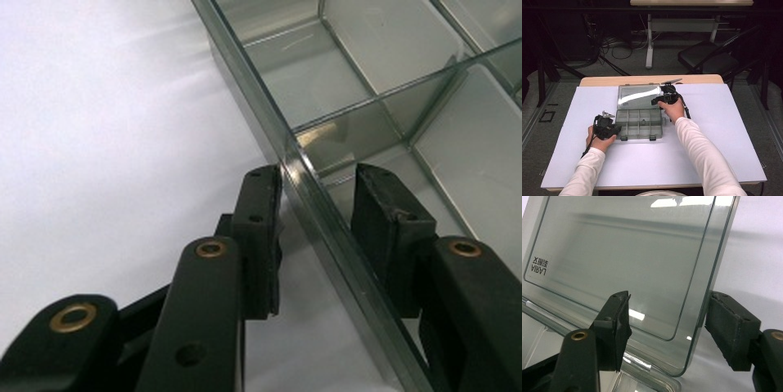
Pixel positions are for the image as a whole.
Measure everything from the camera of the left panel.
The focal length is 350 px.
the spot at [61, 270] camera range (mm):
109
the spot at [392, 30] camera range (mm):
102
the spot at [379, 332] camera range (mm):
64
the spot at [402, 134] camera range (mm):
108
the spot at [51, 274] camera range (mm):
108
